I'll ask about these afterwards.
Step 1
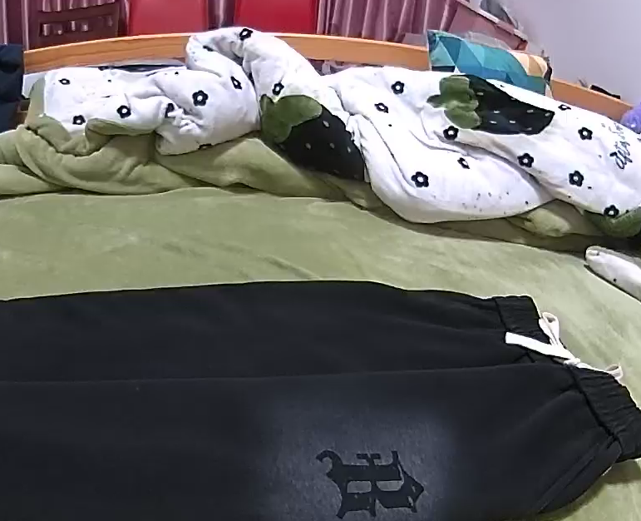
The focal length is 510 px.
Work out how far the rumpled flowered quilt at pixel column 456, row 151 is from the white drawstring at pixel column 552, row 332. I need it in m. 0.393 meters
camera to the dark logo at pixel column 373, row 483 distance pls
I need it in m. 0.322 meters
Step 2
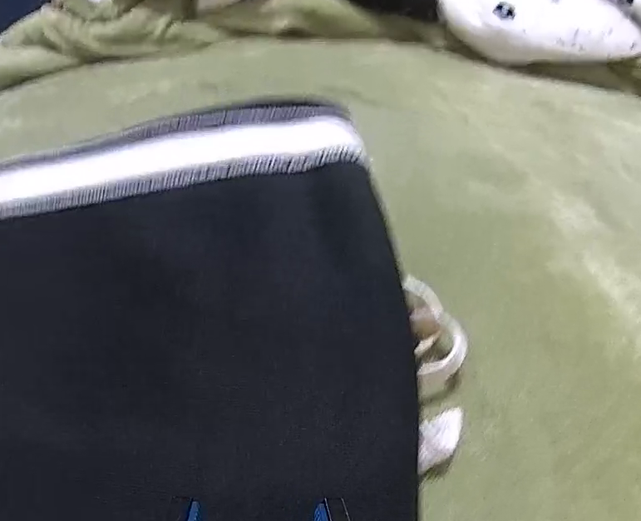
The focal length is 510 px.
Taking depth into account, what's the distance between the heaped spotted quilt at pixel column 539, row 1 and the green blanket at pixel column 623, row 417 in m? 0.583 meters
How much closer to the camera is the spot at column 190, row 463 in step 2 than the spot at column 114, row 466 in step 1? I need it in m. 0.163 meters
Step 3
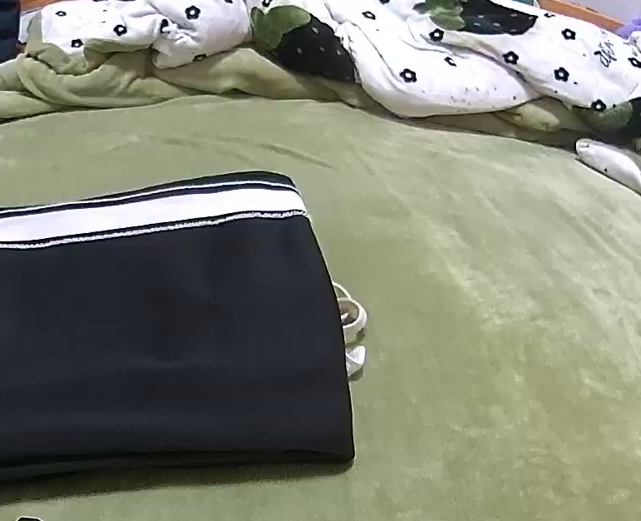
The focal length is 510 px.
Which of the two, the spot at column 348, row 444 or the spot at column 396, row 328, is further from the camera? the spot at column 396, row 328
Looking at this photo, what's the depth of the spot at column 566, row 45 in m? 0.757 meters
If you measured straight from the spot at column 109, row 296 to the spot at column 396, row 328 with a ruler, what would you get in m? 0.207 meters
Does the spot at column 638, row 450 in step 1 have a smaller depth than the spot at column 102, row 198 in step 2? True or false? false
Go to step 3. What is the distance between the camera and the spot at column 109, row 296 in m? 0.326 meters
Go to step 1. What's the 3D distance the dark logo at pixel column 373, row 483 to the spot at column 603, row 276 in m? 0.616 meters
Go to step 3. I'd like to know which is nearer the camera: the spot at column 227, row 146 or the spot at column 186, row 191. the spot at column 186, row 191
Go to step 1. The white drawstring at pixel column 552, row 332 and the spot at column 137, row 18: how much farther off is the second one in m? 1.548 meters
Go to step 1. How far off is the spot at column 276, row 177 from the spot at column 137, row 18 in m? 1.725 meters
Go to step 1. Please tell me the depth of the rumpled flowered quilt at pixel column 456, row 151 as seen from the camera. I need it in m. 0.804 meters
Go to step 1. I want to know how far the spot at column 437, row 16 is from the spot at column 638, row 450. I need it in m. 2.522 meters
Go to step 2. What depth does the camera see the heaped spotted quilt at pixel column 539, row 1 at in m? 0.566 meters
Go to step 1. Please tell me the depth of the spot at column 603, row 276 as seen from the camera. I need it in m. 0.746 meters
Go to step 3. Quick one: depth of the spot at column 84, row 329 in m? 0.300 meters
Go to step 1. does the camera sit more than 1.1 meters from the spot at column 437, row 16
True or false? true
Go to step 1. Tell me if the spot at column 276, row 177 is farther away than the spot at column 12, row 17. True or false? false
